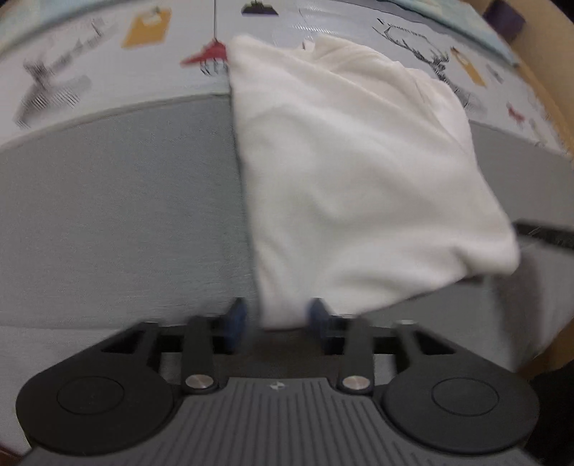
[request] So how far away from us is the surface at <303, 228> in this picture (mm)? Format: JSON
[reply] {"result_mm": 166}
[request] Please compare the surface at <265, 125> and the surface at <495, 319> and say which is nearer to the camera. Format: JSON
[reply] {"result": "surface at <265, 125>"}
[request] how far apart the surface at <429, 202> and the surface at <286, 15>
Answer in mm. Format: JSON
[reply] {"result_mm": 375}
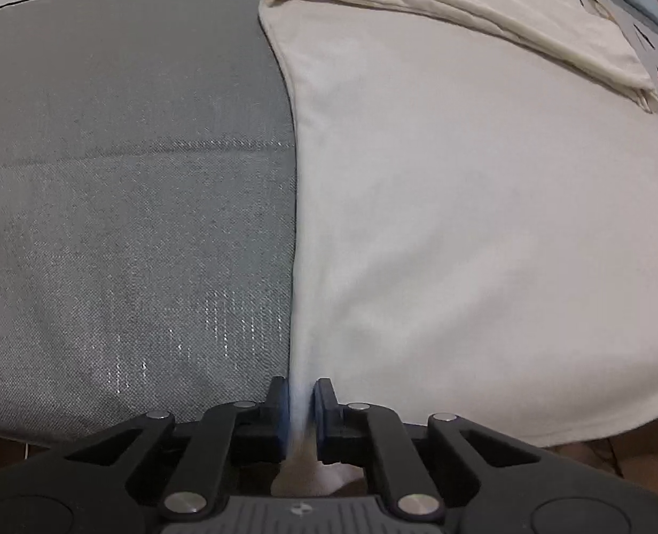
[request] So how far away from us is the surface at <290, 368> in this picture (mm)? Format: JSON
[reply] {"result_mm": 163}
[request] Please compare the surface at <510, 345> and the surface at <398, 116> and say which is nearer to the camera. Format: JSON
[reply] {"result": "surface at <510, 345>"}
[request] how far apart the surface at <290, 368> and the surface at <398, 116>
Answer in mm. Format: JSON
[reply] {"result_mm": 167}
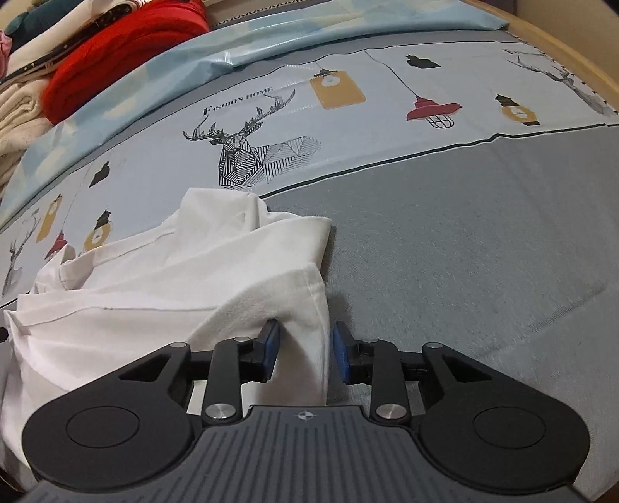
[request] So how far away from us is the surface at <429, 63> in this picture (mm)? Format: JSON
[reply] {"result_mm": 374}
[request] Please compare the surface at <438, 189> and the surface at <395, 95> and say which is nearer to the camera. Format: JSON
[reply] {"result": "surface at <438, 189>"}
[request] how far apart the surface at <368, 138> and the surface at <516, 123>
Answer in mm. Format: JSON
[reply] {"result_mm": 204}
